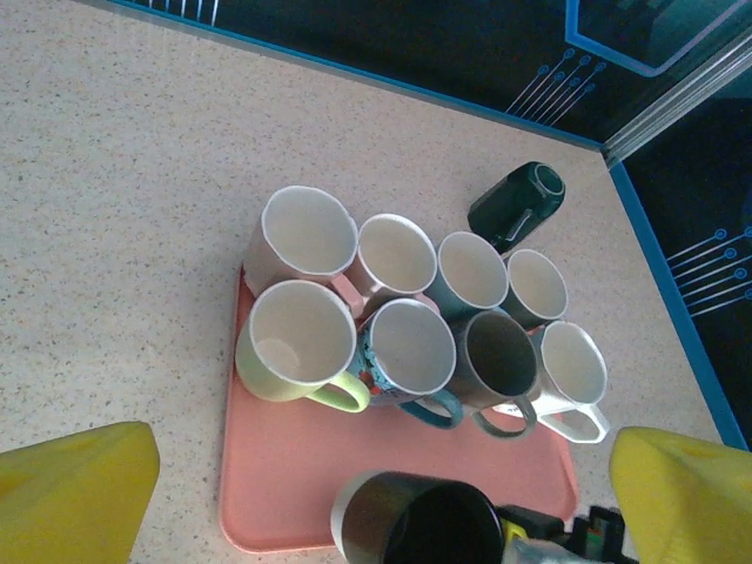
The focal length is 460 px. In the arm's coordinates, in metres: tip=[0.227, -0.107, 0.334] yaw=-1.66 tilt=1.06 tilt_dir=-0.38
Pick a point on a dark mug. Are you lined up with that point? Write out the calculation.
Dark mug: at (393, 517)
Where the gripper would land if it went straight down: (187, 511)
Offset right in the picture ~ 0.099 m
Offset up in the picture ~ -0.005 m
Picture right, in the arm's axes = (cos(yaw), sin(yaw)) = (cos(-1.66), sin(-1.66)) = (-0.089, -0.996)
Picture up, in the arm's axes = (-sin(yaw), cos(yaw)) = (0.996, -0.089)
Move = offset right * picture right + offset up * picture up = 0.099 * (-0.089, -0.996) + (-0.005) * (0.996, -0.089) = (-0.014, -0.098) m
Goal = tip + move = (0.227, -0.107) + (-0.014, -0.098) = (0.213, -0.205) m
Distance to move = sqrt((-0.014)**2 + (-0.098)**2) = 0.099 m
Lined up (within 0.02 m)? 0.099 >= 0.02, so no
